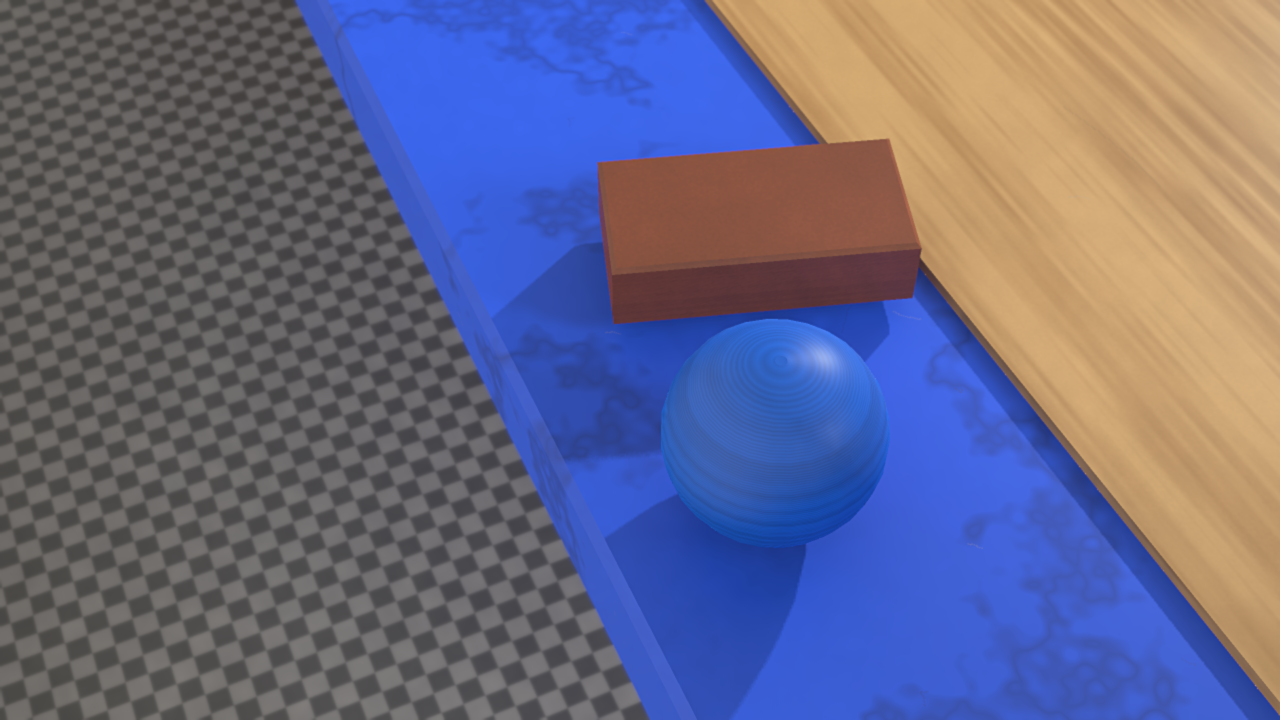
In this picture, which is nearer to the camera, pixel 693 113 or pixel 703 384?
pixel 703 384

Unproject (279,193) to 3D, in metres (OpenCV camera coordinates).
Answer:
(-0.304, -0.141, 1.386)

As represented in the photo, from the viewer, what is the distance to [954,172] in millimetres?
351

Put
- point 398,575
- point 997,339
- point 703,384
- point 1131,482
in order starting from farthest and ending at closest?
point 398,575 → point 997,339 → point 1131,482 → point 703,384

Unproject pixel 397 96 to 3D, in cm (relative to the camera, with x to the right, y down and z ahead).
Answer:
(-5.5, -6.0, 37.1)

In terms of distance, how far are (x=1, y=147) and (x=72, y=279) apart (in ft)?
0.593

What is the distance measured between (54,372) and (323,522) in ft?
0.866

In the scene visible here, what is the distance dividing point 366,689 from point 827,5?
80.2 centimetres

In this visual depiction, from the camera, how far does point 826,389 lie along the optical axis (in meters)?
0.269

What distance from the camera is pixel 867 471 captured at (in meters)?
0.274

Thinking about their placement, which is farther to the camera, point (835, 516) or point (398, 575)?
point (398, 575)

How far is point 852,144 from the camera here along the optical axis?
333 millimetres

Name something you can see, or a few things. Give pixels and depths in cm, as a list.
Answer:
- block (756,231): 31.8 cm

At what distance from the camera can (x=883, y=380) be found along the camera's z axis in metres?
0.319

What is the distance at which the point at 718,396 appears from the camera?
0.271m

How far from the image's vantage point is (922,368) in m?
0.321

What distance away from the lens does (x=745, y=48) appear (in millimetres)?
379
